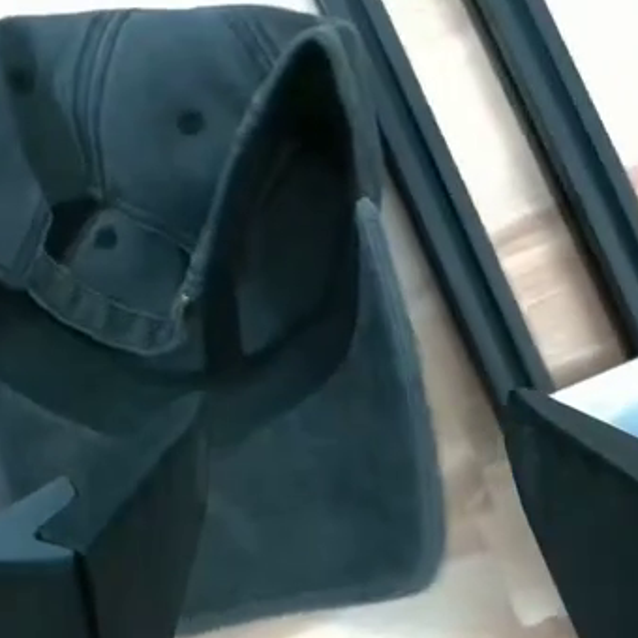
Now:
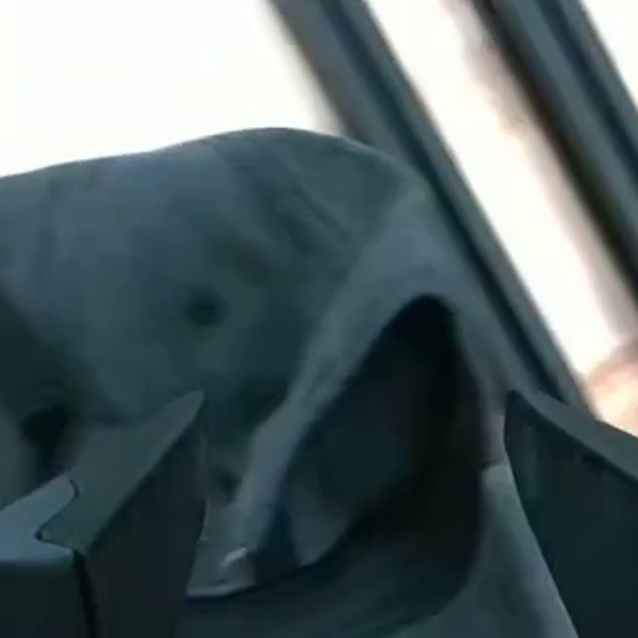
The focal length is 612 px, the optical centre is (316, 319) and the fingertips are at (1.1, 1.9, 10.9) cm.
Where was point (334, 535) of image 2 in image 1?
[272, 330]
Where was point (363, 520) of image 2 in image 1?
[294, 327]
